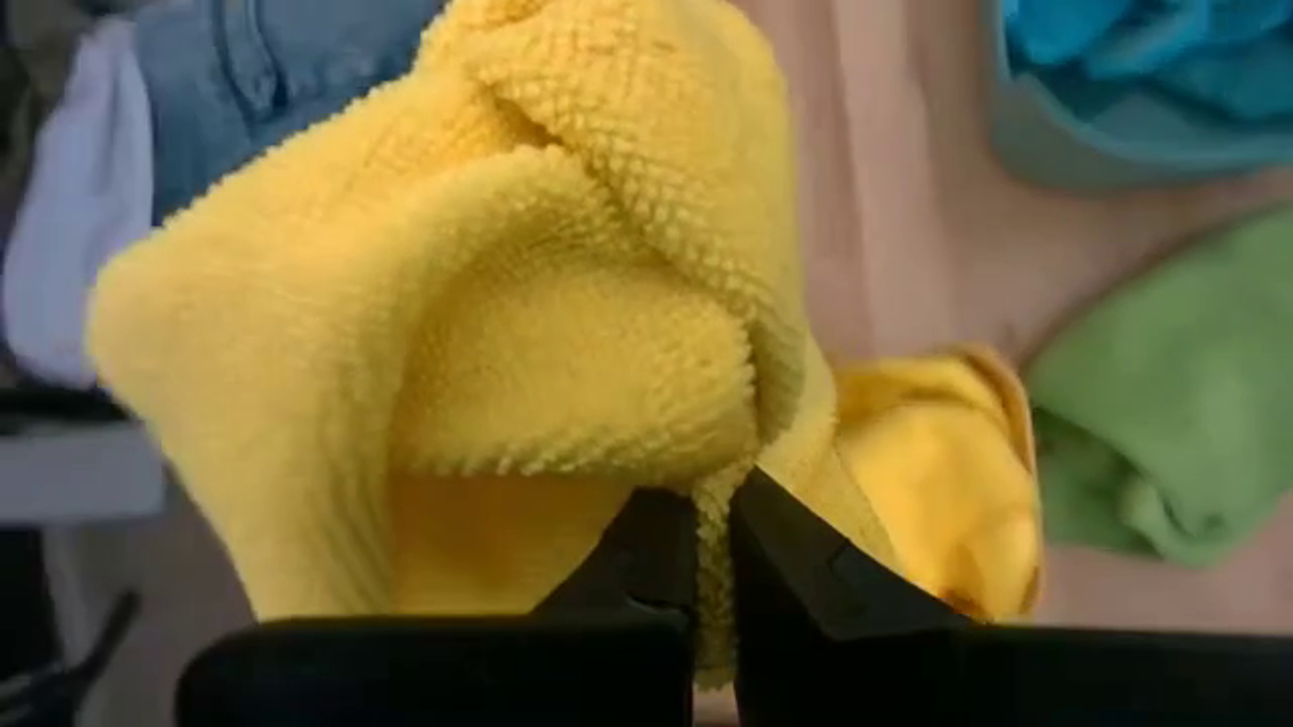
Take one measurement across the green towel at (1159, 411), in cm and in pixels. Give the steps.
Physical size ~ 14.5 cm
Opposite edges: (1159, 267), (1159, 556)
Size in pixels = 556 - 267 = 289 px
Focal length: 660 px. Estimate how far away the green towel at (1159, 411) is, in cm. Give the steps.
Distance = focal length * physical size / size in pixels = 660 * 14.5 / 289 = 33.1 cm
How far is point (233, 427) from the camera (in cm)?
8.3
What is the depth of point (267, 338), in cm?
8.2
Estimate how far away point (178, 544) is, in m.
1.319
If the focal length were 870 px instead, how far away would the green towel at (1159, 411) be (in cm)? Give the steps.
Distance = focal length * physical size / size in pixels = 870 * 14.5 / 289 = 43.7 cm
